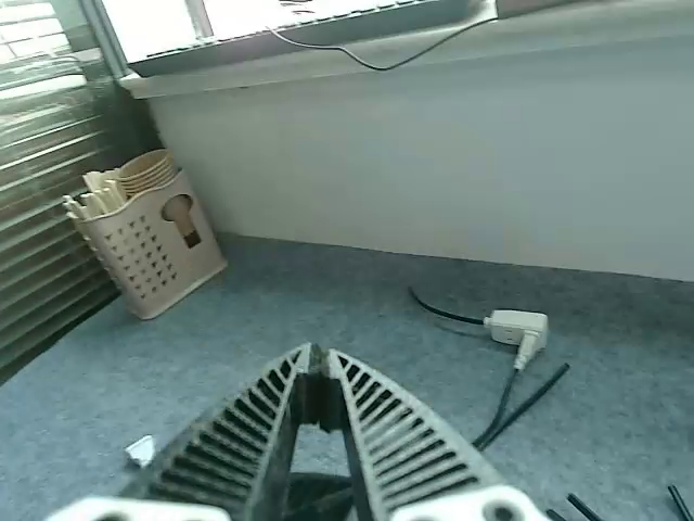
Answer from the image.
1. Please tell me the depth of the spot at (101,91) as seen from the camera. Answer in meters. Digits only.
0.735
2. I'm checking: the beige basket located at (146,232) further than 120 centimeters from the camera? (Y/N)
N
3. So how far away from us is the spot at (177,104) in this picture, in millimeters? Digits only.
724
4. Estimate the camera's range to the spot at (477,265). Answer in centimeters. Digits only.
56.2
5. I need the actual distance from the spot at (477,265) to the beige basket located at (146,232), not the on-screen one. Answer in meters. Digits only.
0.417
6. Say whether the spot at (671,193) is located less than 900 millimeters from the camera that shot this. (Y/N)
Y
